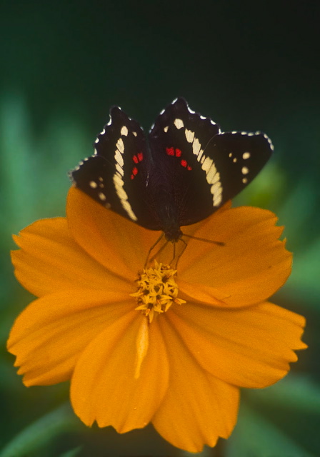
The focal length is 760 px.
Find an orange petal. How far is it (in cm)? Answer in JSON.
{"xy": [193, 400], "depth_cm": 15.3}
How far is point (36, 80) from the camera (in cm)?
19.0
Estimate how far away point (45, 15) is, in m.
0.190
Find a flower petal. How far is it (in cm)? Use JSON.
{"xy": [241, 340], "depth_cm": 15.6}
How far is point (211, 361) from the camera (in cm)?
15.4
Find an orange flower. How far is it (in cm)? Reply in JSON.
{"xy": [162, 329], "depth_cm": 16.1}
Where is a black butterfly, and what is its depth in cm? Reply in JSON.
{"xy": [170, 168], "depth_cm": 16.2}
